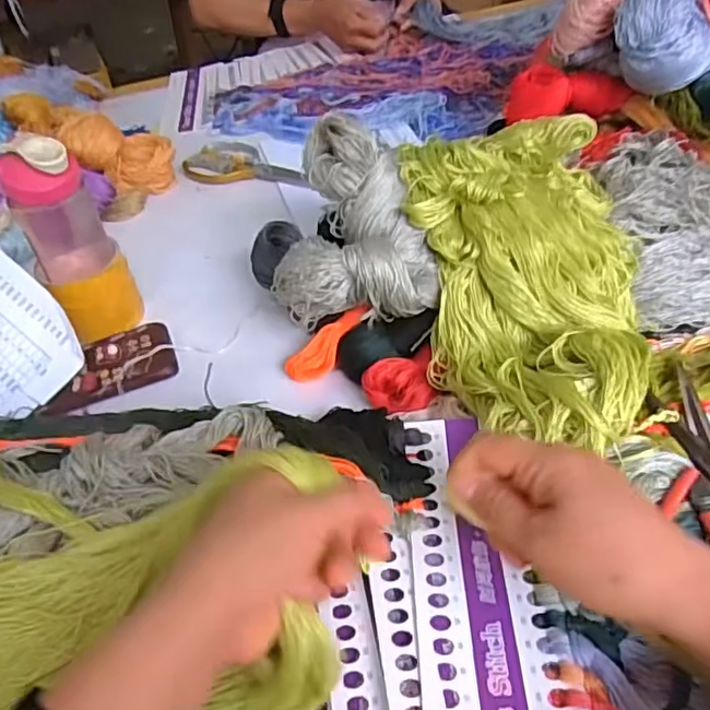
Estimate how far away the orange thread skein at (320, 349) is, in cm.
57.6
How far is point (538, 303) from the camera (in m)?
0.463
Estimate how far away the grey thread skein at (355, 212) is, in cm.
55.0
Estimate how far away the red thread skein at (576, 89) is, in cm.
72.4
